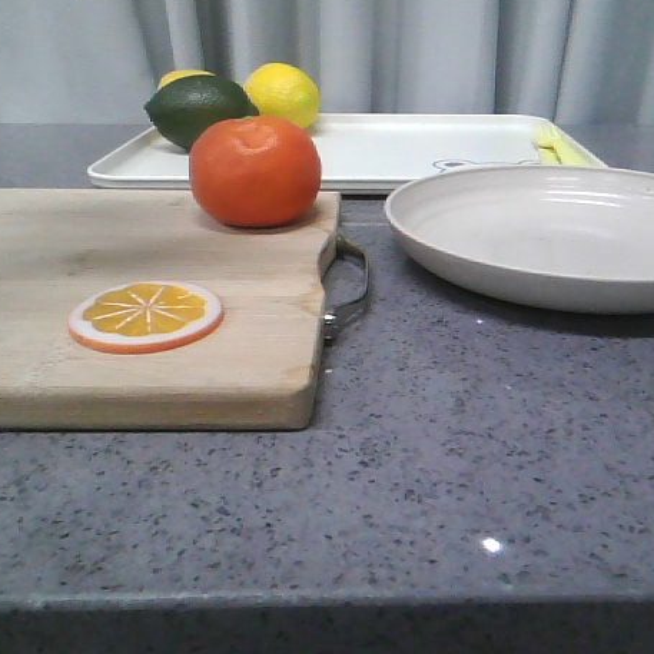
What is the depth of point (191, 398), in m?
0.231
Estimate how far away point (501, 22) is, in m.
0.769
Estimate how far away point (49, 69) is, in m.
0.743
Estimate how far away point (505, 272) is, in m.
0.294
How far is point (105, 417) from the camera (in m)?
0.234
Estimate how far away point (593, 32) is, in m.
0.730
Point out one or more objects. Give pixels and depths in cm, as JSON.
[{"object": "grey curtain", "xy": [577, 45], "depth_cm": 73.4}]
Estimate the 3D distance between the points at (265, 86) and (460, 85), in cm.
21.3
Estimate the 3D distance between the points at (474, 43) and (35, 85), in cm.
46.9
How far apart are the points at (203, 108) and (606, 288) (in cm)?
40.1
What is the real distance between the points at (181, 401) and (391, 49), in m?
0.667
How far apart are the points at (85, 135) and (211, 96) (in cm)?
25.4
